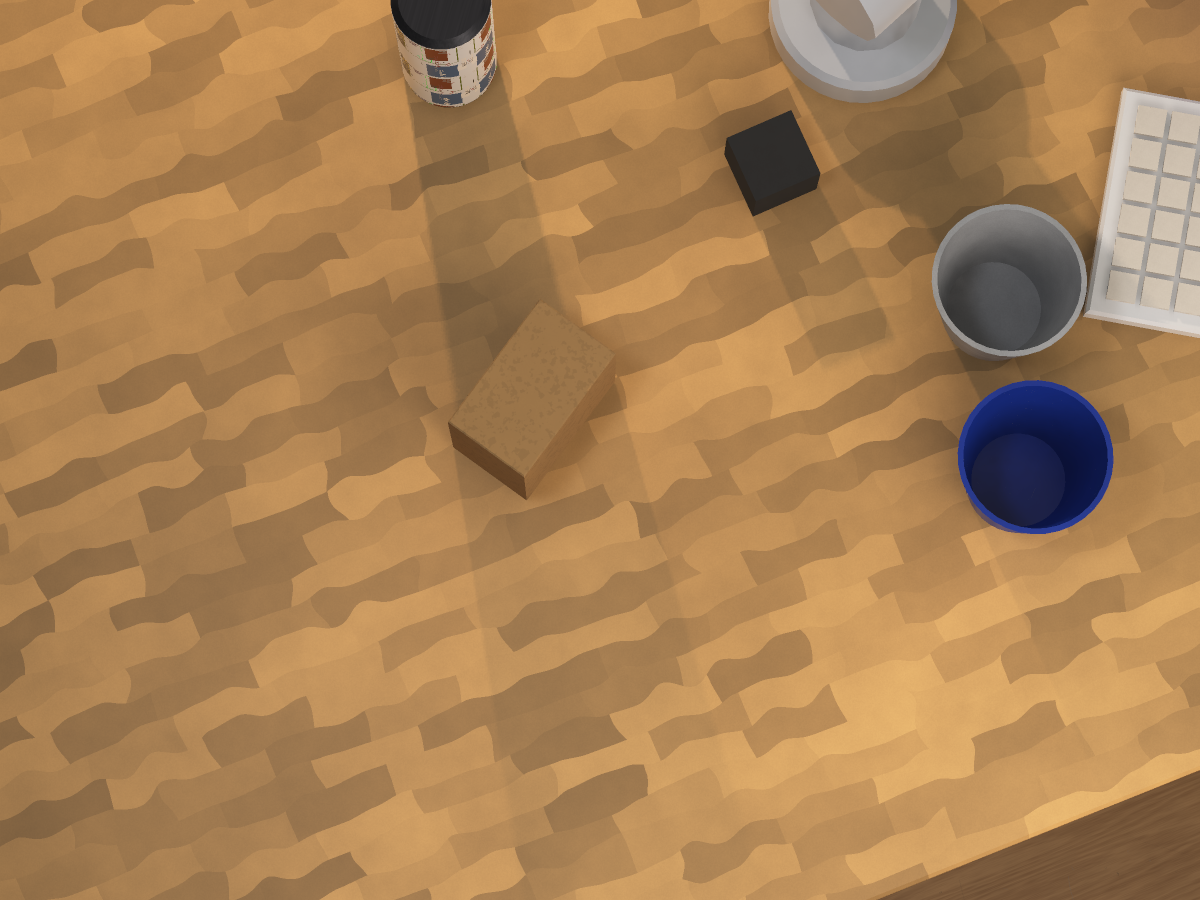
* **the box located at [533, 399] depth (from camera):** 2.03 meters
* **the can located at [446, 48] distance from lens:** 2.01 meters
* **distance from camera to the surface at [859, 726]:** 2.09 meters
* **the block located at [772, 163] distance to camera:** 2.10 meters
* **true distance the surface at [34, 137] to the cup located at [1034, 457]:** 0.58 meters
* **distance from the can located at [446, 48] to the block located at [772, 163]:** 0.20 meters
